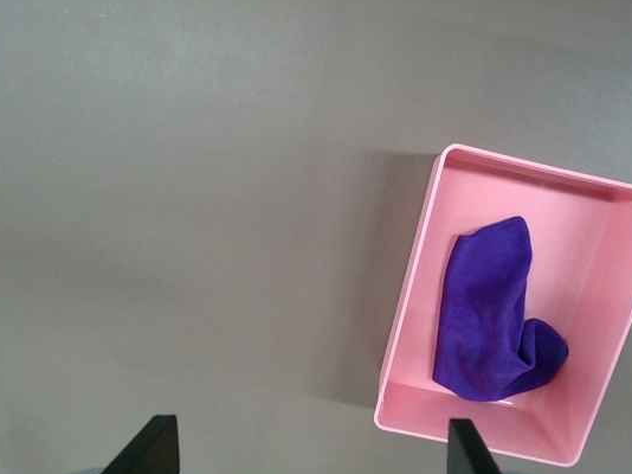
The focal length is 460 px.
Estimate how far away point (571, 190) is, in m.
0.545
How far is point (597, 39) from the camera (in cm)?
50.7
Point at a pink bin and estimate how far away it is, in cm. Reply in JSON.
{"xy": [599, 230], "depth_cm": 55.5}
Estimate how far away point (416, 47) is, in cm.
51.6
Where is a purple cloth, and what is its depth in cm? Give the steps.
Position in the image: (494, 354)
Endpoints: (458, 238), (511, 395)
Size in pixels = sqrt((511 - 458)**2 + (395 - 238)**2) = 166 px
True size ~ 21.8 cm
Distance from the camera = focal length * true size / size in pixels = 460 * 21.8 / 166 = 60.4 cm
